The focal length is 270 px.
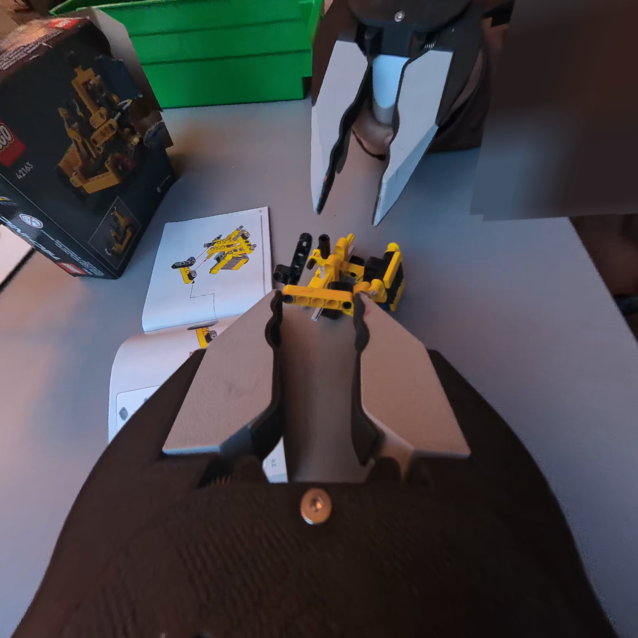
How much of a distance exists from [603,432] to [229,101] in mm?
511

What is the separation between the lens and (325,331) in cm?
19.1

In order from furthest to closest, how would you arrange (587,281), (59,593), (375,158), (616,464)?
(375,158) > (587,281) > (616,464) > (59,593)

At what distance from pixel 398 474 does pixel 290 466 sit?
0.366ft

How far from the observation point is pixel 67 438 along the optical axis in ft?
0.556

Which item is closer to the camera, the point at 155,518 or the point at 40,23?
the point at 155,518

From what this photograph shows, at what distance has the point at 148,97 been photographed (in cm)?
25.2

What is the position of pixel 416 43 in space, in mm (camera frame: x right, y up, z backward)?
(58, 164, -159)

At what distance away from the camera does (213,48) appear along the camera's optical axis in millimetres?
319

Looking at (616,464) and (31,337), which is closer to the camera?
(616,464)

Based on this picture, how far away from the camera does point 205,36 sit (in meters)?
0.310

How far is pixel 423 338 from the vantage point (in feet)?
0.597

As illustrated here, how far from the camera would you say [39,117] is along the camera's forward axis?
0.544 feet

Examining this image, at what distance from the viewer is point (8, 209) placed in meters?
0.168

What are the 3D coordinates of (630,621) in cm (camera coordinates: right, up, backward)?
(13.1, -12.7, -11.2)

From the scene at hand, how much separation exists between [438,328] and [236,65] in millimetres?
400

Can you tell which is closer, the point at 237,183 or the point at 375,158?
the point at 375,158

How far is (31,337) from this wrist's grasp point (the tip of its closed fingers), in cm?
23.6

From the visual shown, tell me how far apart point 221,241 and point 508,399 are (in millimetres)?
247

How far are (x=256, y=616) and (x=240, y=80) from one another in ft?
1.567

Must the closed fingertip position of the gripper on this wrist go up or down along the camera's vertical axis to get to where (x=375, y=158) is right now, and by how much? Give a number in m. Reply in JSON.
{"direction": "up", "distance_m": 0.143}

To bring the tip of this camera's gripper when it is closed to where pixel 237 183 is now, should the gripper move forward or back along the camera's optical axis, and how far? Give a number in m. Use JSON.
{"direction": "forward", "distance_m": 0.133}

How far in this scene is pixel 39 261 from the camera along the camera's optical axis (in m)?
0.253

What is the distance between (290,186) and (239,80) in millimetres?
202

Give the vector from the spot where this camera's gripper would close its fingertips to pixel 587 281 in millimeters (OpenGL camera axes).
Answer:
(193, 12, -40)

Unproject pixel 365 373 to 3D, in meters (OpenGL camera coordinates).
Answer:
(0.014, -0.017, -0.083)

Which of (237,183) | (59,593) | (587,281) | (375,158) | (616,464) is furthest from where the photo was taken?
(237,183)
